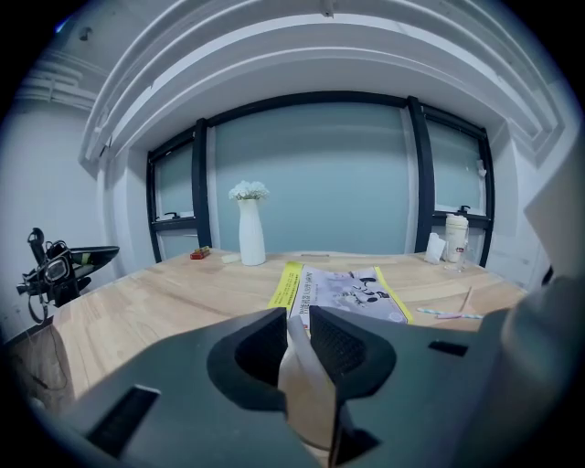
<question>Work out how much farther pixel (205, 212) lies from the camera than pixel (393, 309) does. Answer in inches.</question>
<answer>Depth difference is 31.4 in.</answer>
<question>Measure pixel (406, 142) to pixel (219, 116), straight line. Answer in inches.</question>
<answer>Somewhere around 55.9 in.</answer>
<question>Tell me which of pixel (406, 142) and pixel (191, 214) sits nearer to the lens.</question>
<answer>Pixel (406, 142) sits closer.</answer>
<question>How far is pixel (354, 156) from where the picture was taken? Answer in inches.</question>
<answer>I'd estimate 30.9 in.</answer>
